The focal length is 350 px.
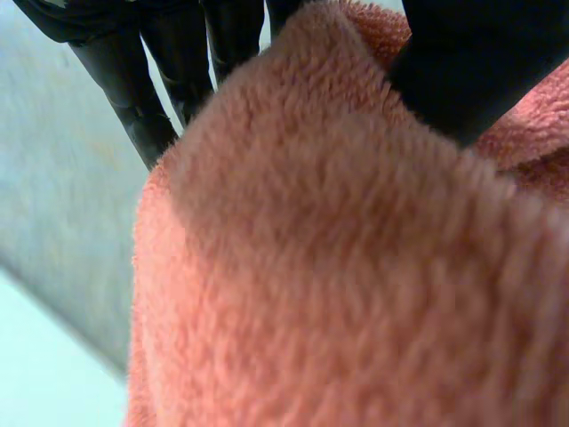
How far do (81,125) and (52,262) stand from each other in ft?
0.68

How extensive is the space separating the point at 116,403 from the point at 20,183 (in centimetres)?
34.7

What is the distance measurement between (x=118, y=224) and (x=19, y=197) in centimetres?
15.8

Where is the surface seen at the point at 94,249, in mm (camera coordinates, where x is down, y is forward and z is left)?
(47, 496, 273)

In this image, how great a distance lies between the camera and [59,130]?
0.53m

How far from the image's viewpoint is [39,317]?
1.515ft

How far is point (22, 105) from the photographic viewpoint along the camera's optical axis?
20.99 inches

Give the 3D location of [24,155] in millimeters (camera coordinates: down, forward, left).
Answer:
(-92, 521, 393)

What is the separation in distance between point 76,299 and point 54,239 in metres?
0.09

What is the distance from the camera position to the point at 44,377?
398mm

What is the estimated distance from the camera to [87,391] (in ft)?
1.36

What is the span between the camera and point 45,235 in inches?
19.73

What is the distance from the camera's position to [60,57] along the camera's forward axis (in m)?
0.54

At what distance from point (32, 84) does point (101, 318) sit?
0.38 metres

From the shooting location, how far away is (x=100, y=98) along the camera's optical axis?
0.53 meters

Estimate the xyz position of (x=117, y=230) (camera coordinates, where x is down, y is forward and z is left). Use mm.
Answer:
(21, 500, 241)

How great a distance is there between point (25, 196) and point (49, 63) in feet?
0.70

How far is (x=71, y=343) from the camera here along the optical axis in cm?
45.6
